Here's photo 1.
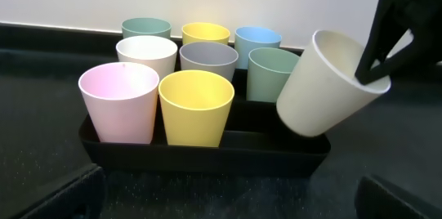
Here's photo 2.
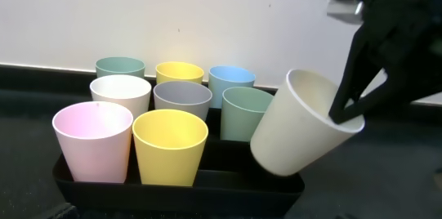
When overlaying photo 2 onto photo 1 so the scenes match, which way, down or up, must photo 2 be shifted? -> Up
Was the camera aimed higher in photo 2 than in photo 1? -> Yes
